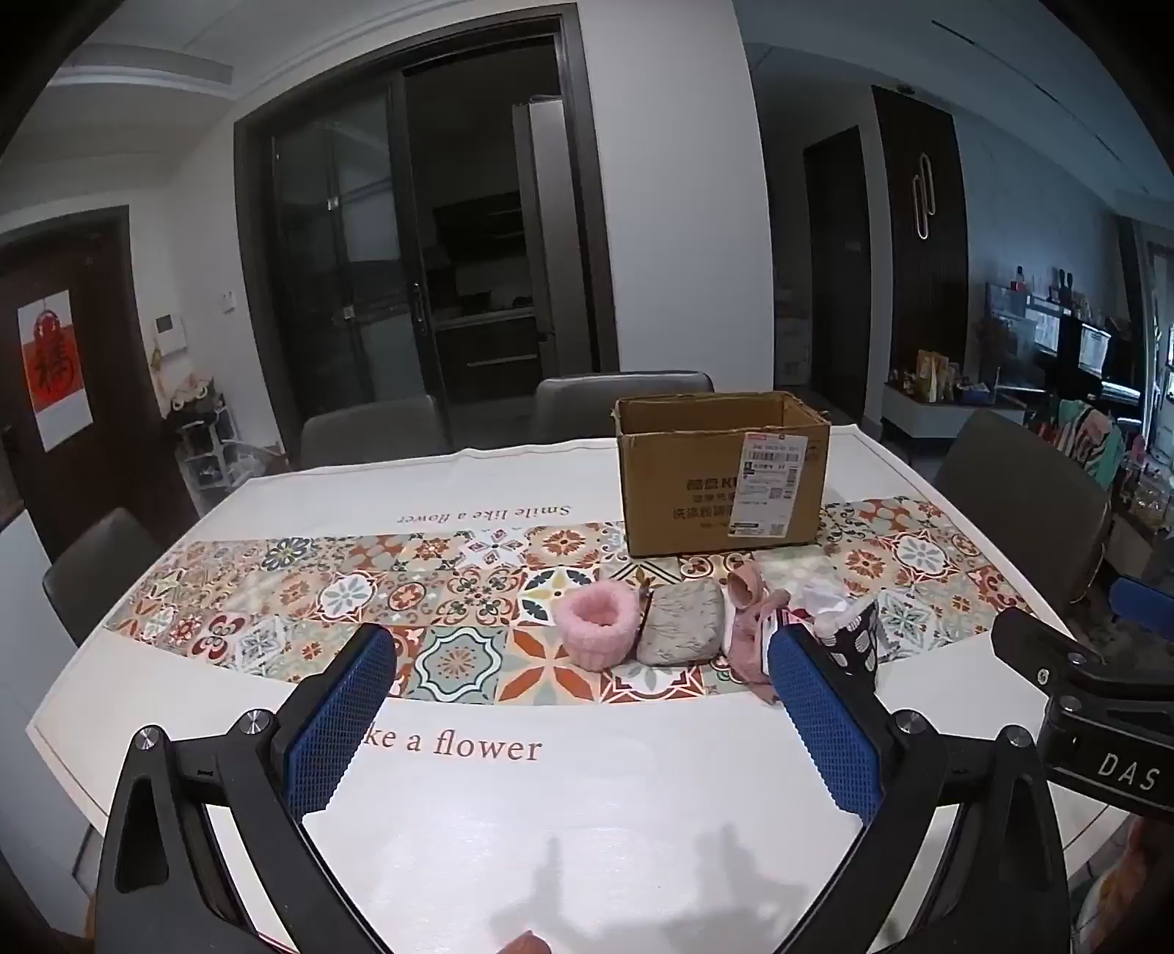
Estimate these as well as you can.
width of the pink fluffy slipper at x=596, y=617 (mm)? Approx. 69mm.
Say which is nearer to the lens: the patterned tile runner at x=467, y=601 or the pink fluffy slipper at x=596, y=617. The pink fluffy slipper.
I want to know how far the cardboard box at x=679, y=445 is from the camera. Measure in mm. Approx. 447mm.
